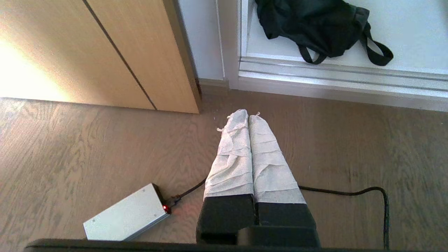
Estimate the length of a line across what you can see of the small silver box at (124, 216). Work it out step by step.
True size: about 10.8 cm
Opposite edges: (116, 203), (135, 235)
Size in the image = sqrt((135 - 116)^2 + (235 - 203)^2) = 37 px
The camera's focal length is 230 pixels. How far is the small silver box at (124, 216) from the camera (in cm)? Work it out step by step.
Depth = focal length * true size / size in the image = 230 * 10.8 / 37 = 67.1 cm
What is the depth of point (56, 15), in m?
0.463
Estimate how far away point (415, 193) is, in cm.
67.0
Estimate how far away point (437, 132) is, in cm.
74.5
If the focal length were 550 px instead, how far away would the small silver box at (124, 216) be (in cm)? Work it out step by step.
Depth = focal length * true size / size in the image = 550 * 10.8 / 37 = 160.5 cm
